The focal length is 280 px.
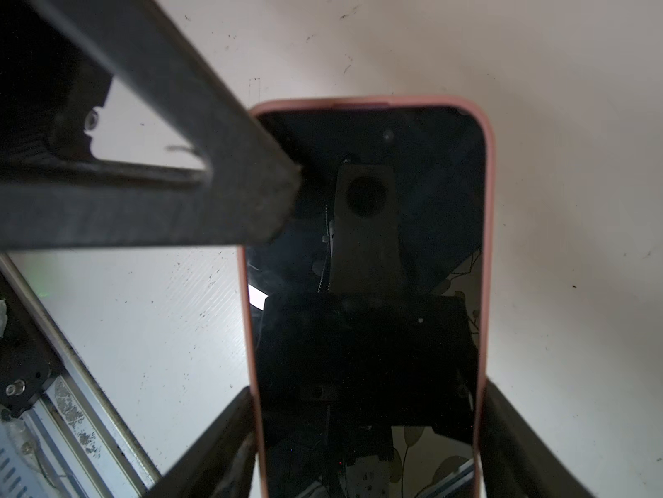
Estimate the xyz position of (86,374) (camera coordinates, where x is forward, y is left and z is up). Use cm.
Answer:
(30.8, 24.1, -11.6)

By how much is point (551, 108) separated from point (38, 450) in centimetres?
57.1

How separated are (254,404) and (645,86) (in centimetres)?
37.8

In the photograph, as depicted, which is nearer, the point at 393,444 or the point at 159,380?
the point at 393,444

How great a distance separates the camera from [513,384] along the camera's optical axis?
0.217 meters

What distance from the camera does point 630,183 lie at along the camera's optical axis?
21.2 cm

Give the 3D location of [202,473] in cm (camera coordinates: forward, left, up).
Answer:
(7.0, 3.0, -4.9)

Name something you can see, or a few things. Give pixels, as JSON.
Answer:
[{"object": "phone case", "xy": [488, 258]}]

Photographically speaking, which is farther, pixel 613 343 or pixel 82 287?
pixel 82 287

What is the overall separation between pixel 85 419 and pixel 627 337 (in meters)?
0.493

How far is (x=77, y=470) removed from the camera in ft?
0.966

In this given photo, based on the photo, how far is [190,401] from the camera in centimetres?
28.0

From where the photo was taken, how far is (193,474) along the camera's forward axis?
0.221 ft

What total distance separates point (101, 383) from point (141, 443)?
0.226 feet

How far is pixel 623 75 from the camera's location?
22.3 cm

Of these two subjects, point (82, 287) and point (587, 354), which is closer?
point (587, 354)

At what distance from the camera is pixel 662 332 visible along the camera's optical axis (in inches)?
7.72

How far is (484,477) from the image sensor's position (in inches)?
3.33
